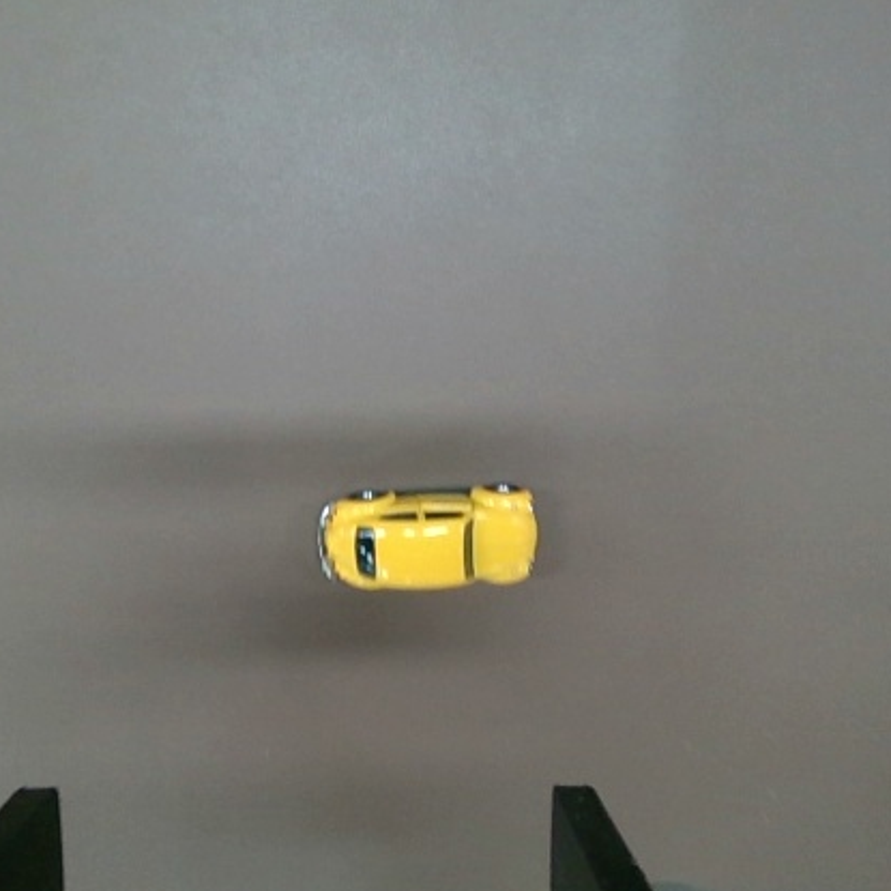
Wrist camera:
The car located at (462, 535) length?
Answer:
10.7 cm
